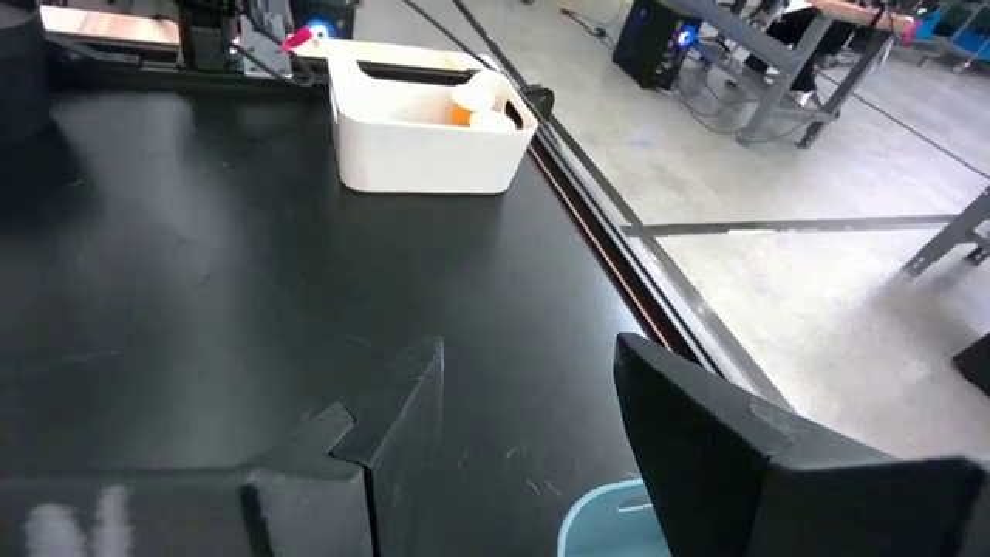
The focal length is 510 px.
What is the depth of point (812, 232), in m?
2.492
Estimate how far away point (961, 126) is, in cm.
416.5
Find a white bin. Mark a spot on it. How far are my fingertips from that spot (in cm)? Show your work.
Where the fingertips would meet: pixel (539, 363), depth ≈ 10.9 cm
White bin: pixel (407, 153), depth ≈ 46.5 cm
Forward = object depth - fingertip depth = 46.5 - 10.9 = 35.6 cm
Right of the fingertips ≈ -8.7 cm
Down from the fingertips ≈ -13.2 cm
Total distance = √(forward² + right² + down²) = √(35.6² + (-8.7)² + (-13.2)²) = 39.0 cm
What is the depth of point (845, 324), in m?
2.007
